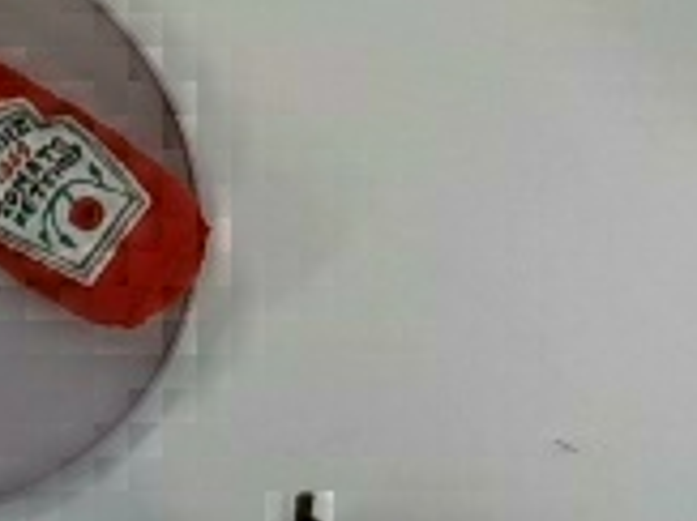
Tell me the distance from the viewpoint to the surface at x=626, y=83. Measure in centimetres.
48.0 centimetres
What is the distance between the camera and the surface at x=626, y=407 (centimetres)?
46.5 centimetres
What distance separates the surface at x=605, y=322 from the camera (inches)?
18.4 inches
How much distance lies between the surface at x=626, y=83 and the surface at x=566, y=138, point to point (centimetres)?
2.9 centimetres
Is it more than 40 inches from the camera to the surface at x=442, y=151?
no
